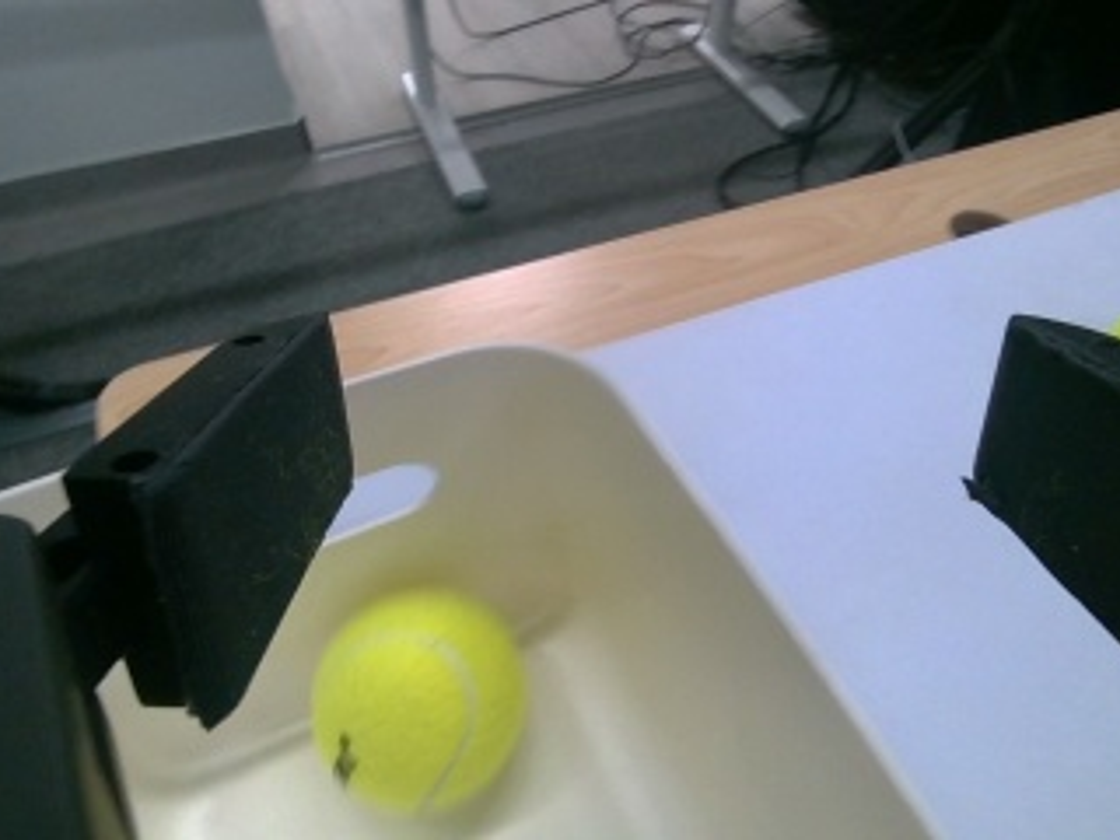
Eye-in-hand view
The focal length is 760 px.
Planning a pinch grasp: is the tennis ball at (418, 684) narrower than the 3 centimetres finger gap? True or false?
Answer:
False
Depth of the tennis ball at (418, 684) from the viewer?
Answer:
22.9 centimetres
